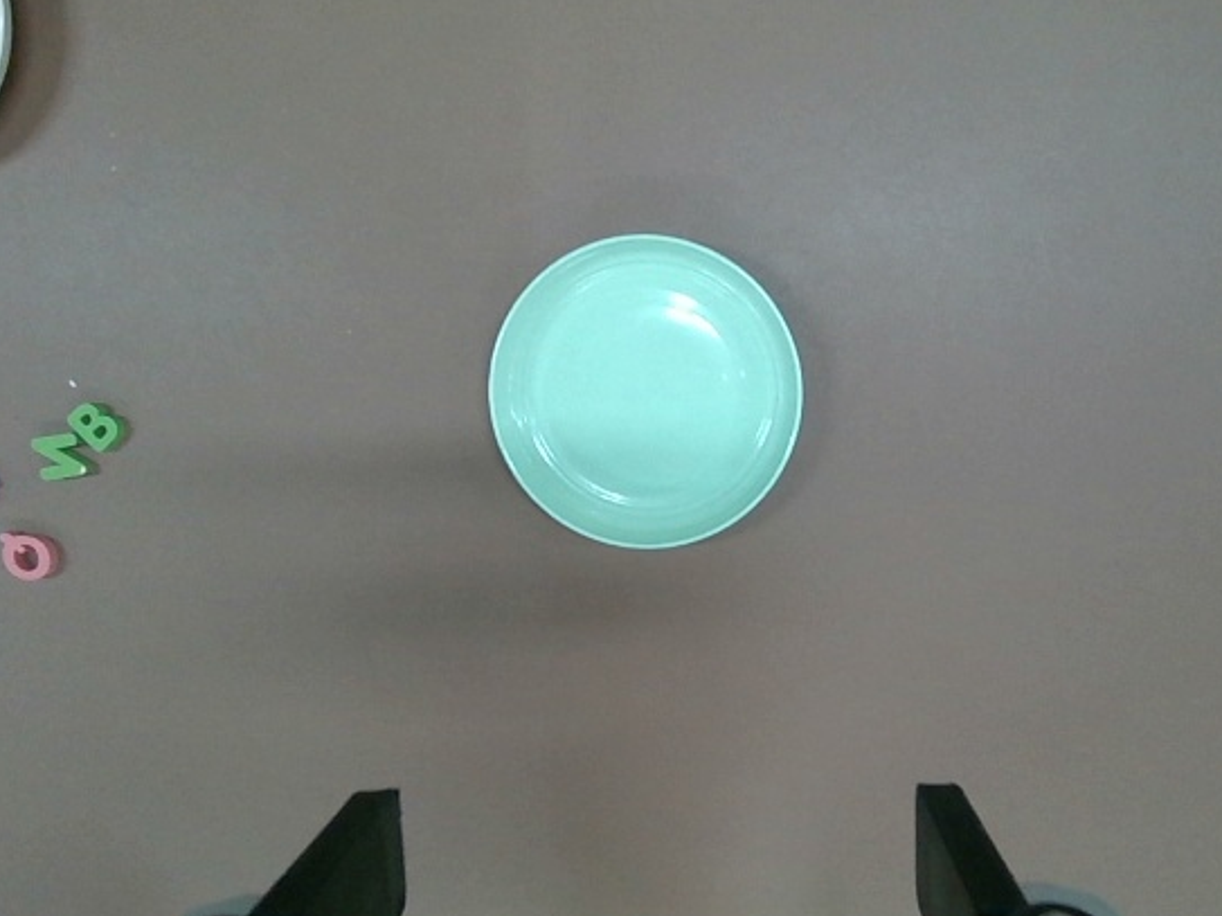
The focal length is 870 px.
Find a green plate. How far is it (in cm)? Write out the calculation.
Pixel: (644, 358)
Endpoints: (505, 322), (783, 460)
Apparent span = sqrt((783 - 505)^2 + (460 - 322)^2) = 310 px
True span ≈ 19.6 cm
Depth = focal length * true span / apparent span = 870 * 19.6 / 310 = 55.0 cm
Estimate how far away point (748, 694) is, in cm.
61.0
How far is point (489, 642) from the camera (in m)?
0.607
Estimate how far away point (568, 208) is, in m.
0.552
